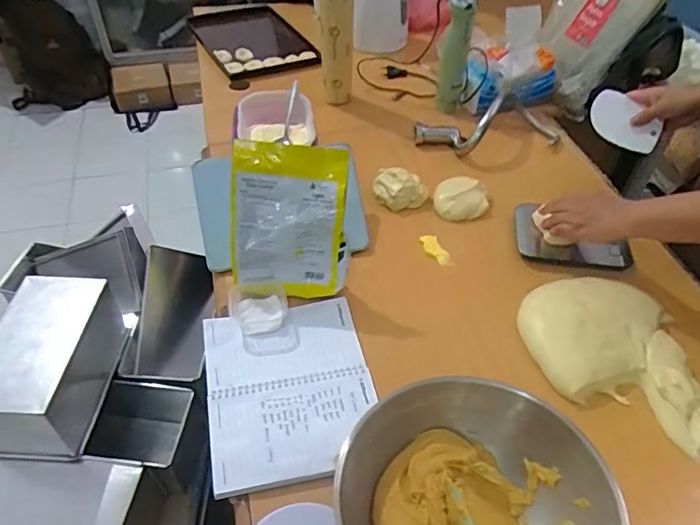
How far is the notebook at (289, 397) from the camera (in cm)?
67.6
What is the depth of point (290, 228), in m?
0.71
